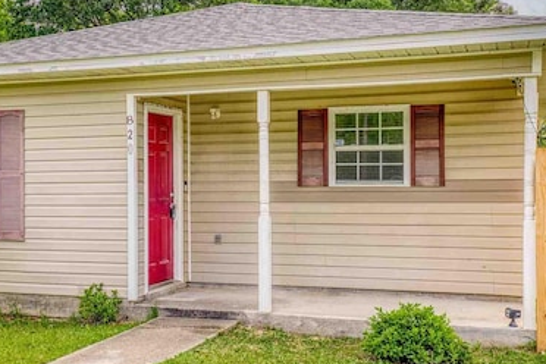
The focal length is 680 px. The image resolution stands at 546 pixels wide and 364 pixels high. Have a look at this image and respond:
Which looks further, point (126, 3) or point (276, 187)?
point (126, 3)

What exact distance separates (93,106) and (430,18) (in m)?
3.61

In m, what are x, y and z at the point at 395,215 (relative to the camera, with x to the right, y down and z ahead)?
(1.32, 0.36, 7.57)

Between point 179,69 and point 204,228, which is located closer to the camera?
point 179,69

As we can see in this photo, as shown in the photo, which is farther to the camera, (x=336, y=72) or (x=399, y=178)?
(x=399, y=178)

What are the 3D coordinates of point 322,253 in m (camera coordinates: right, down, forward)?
(0.55, 0.80, 7.82)

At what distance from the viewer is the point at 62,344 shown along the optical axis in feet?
19.3

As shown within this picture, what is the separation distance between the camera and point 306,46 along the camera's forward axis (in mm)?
5932

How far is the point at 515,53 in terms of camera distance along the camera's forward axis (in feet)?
19.4

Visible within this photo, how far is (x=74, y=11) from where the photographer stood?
2004cm

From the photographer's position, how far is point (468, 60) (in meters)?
6.01

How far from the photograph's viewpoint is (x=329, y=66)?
636 centimetres

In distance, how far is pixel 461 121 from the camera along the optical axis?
291 inches

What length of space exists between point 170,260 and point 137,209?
1157 mm

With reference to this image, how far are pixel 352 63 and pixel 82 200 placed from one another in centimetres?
312

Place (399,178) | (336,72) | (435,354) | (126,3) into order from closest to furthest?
1. (435,354)
2. (336,72)
3. (399,178)
4. (126,3)

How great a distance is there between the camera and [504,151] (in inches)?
287

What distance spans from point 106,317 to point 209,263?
1.73 m

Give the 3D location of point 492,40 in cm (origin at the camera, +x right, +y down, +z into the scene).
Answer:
(172, -112, 556)

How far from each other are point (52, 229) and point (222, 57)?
2.71 meters

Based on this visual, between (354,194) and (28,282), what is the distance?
371 centimetres

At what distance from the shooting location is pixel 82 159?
23.2 feet

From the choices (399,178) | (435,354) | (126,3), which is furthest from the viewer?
(126,3)
